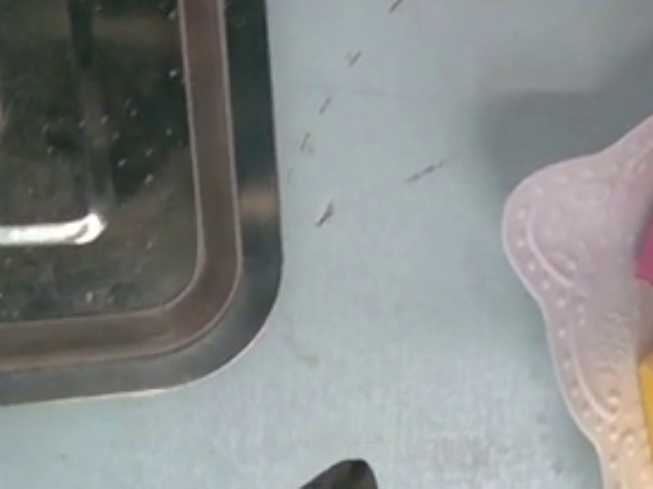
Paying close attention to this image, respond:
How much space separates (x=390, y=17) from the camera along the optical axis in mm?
298

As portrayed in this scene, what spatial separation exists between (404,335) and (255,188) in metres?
0.063

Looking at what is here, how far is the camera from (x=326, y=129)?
0.994 ft

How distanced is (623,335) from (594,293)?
0.77 inches

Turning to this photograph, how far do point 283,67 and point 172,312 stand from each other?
7.4cm

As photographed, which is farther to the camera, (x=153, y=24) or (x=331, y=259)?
(x=331, y=259)

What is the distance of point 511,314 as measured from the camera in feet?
1.064

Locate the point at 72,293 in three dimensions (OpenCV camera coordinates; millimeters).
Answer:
(-64, 14, 297)

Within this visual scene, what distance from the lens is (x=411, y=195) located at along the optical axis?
0.310 metres

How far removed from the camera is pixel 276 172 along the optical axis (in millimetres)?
298

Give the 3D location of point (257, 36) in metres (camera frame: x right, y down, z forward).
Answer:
(-0.015, -0.054, 0.290)

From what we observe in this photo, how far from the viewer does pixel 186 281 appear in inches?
11.86

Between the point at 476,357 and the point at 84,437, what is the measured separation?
116 mm

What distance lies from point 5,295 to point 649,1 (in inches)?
7.87

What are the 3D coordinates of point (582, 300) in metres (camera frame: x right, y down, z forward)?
(0.082, 0.017, 0.321)

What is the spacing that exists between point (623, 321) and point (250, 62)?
14.1 cm

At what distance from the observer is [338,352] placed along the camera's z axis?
31.6cm

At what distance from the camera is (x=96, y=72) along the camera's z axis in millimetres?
287

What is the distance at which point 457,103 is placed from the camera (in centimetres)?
30.6
